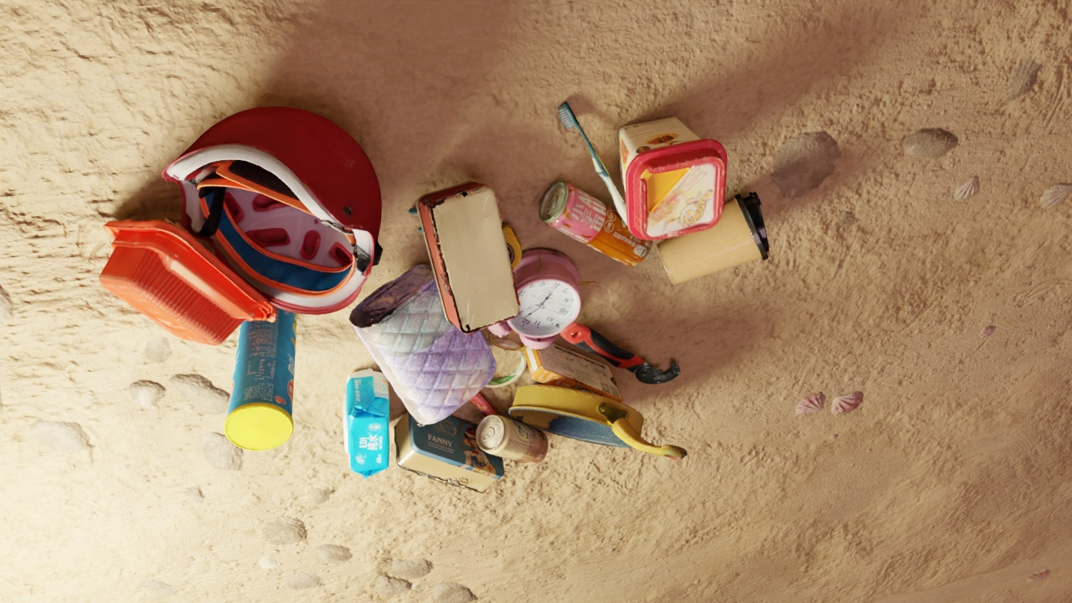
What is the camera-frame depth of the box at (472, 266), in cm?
91.0
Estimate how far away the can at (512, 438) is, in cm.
117.4
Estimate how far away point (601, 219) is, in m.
0.94
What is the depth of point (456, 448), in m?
1.12
